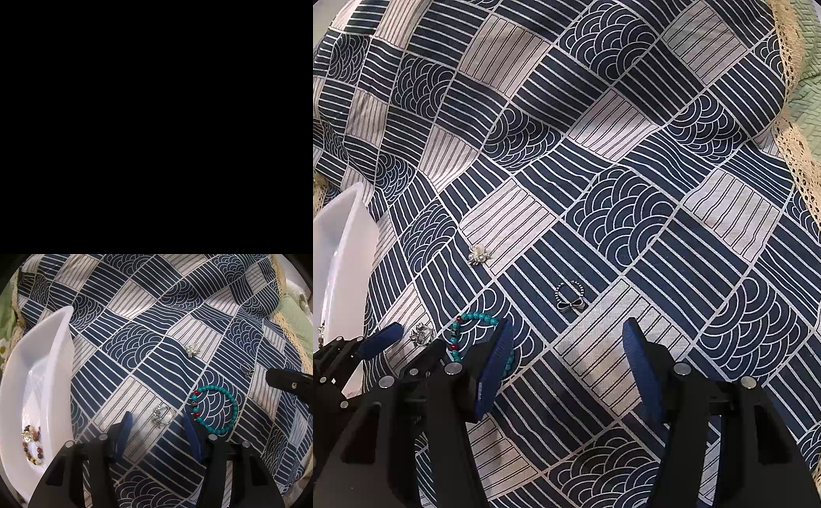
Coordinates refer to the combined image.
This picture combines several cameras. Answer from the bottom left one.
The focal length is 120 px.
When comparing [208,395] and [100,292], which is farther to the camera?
[100,292]

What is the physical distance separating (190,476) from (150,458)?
0.05 m

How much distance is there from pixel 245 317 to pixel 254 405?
0.18 metres

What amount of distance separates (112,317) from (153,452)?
232 mm

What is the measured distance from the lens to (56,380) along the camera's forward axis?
92 millimetres

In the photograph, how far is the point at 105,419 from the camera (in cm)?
12.6

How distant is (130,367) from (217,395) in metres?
0.11

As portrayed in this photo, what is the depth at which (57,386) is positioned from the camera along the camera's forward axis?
9.2cm

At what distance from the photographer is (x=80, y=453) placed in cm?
6.0

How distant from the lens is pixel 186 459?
0.11 m

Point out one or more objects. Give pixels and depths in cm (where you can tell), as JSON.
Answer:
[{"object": "small silver cluster earring", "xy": [191, 350], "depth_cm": 15.8}, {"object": "white leaf-shaped dish", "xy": [39, 371]}, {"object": "silver ring", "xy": [162, 416]}, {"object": "turquoise bead bracelet", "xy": [215, 408]}]

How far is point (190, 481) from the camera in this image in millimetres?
97

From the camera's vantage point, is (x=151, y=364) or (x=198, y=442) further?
(x=151, y=364)

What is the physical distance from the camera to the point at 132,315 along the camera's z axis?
192mm

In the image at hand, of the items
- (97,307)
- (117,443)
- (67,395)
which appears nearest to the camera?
(117,443)

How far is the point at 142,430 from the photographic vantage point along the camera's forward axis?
0.12 m

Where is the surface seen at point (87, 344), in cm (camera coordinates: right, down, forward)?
(-11.5, -6.5, 17.1)

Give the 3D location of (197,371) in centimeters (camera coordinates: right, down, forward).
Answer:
(5.3, -1.6, 14.7)
